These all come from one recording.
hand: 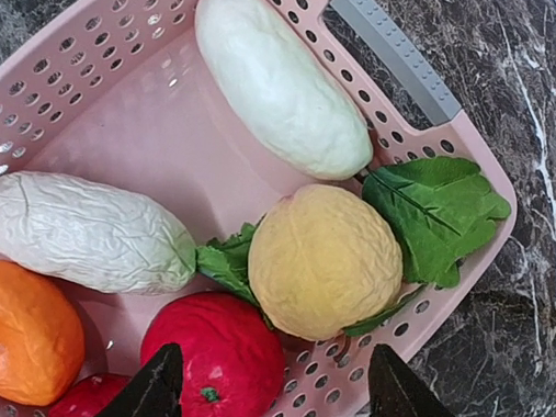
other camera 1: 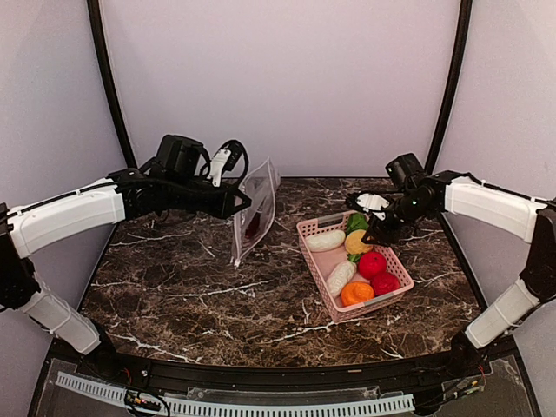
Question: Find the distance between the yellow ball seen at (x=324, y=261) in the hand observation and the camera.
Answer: The camera is 15.0 centimeters from the yellow ball seen at (x=324, y=261) in the hand observation.

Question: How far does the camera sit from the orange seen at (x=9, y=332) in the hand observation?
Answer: The orange seen at (x=9, y=332) in the hand observation sits about 13.5 centimeters away.

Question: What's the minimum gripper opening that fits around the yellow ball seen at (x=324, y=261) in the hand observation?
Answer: It measures about 7.0 centimeters.

